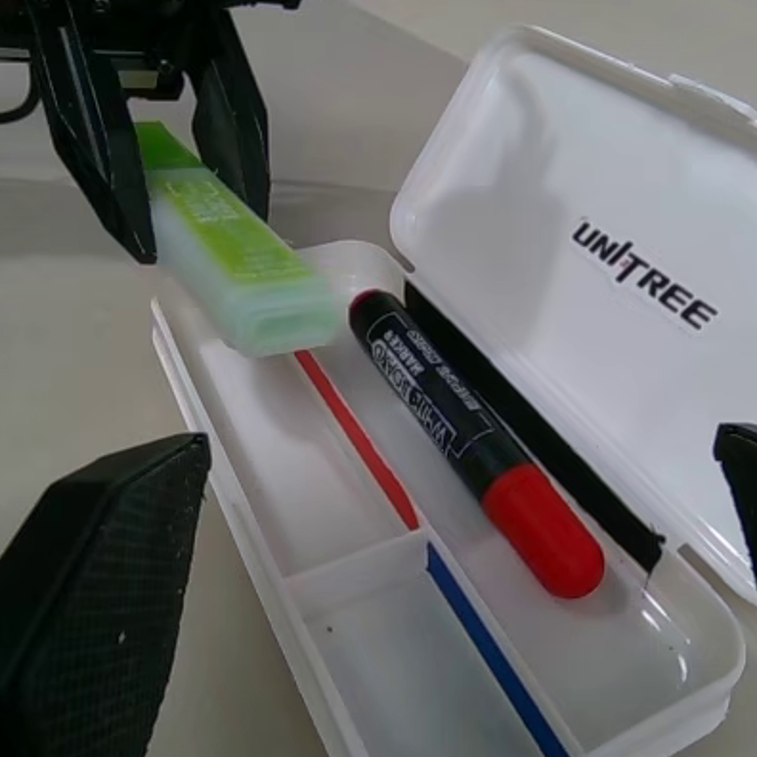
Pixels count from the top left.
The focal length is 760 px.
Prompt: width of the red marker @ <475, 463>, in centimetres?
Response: 1.3 cm.

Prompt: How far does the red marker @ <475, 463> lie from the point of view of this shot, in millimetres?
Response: 152 mm.

